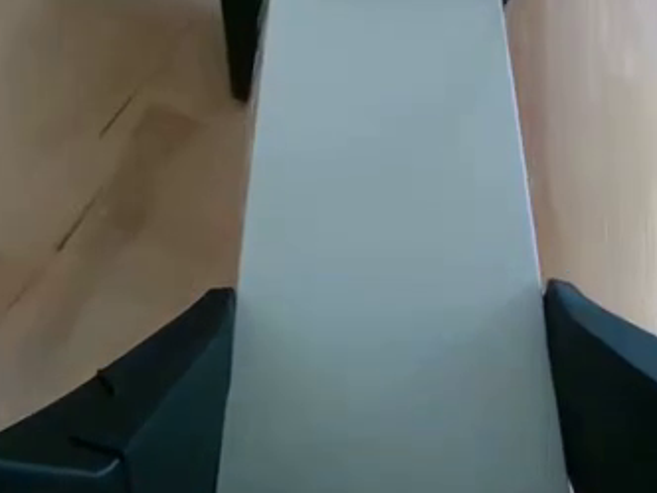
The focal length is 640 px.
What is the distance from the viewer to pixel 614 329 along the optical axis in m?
0.087

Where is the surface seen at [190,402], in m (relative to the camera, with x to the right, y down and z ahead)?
(-0.016, 0.018, 0.077)

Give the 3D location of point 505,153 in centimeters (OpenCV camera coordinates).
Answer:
(3.2, -1.7, 11.4)

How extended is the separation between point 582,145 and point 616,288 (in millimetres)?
51

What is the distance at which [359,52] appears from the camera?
124 millimetres

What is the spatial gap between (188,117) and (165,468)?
0.382 feet

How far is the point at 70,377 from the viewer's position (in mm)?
132

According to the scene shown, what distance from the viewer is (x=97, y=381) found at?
7.4 cm

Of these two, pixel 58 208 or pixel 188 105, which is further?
pixel 188 105

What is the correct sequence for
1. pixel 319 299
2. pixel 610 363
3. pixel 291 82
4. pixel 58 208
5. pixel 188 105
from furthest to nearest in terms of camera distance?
1. pixel 188 105
2. pixel 58 208
3. pixel 291 82
4. pixel 319 299
5. pixel 610 363

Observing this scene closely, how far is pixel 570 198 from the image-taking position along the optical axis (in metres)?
0.194

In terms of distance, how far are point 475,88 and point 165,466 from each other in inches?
3.41

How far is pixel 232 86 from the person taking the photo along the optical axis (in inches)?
6.86

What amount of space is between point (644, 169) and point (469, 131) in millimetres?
124

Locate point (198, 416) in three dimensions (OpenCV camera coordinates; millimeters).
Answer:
(-16, 21, 80)

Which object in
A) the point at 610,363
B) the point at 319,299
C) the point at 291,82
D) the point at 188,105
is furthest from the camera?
the point at 188,105

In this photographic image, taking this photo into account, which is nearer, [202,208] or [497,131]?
[497,131]

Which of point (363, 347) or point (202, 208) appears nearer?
point (363, 347)

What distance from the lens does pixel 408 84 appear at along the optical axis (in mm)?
120

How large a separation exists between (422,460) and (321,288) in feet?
0.095

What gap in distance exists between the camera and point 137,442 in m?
0.063

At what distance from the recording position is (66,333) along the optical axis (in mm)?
136

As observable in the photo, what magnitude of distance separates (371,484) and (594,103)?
17.7cm
